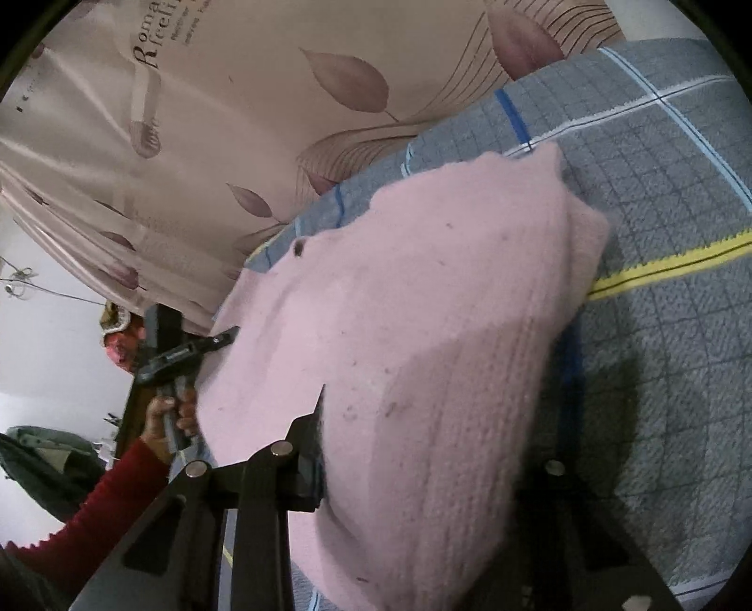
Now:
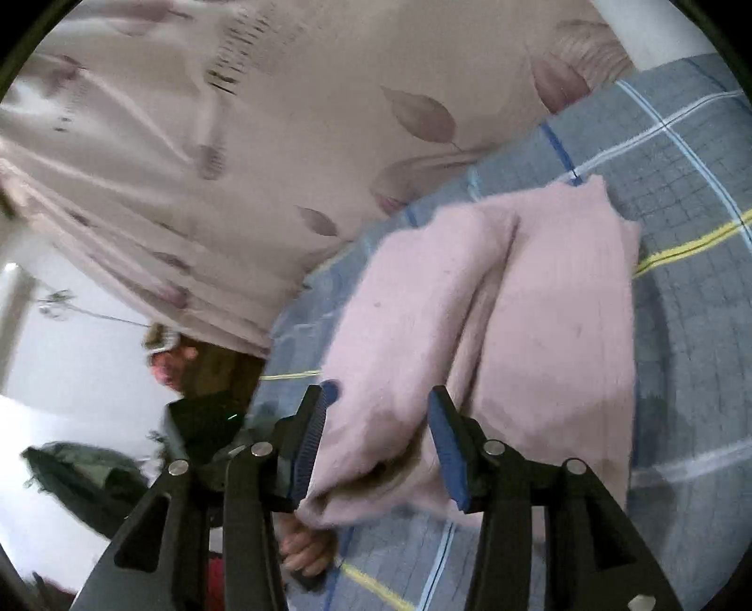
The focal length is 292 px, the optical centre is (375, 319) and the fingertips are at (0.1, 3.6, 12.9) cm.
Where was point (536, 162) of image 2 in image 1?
[482, 133]
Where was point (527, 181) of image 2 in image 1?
[468, 155]
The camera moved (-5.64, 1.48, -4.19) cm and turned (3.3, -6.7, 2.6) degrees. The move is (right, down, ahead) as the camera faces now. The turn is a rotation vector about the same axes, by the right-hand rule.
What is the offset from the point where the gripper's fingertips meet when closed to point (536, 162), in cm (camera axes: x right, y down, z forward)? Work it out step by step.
Same point in image 1: (482, 133)
Lens distortion: too large to triangulate
Depth ≈ 21.2 cm
Right of the camera ≈ 15.0 cm
Down from the camera ≈ -14.6 cm
Offset = (right, down, depth) - fingertips = (15.0, -14.6, 21.2) - (0.1, 3.6, 12.9) = (14.9, -18.2, 8.3) cm
If I closed now, would that point be between the fingertips? no
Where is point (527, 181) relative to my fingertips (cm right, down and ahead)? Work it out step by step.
Same point in image 1: (468, 155)
Lens distortion: too large to triangulate
Depth ≈ 21.8 cm
Right of the camera ≈ 13.8 cm
Down from the camera ≈ -12.6 cm
Offset = (right, down, depth) - fingertips = (13.8, -12.6, 21.8) - (0.1, 3.6, 12.9) = (13.7, -16.2, 8.9) cm
If I closed now, would that point be between the fingertips? no
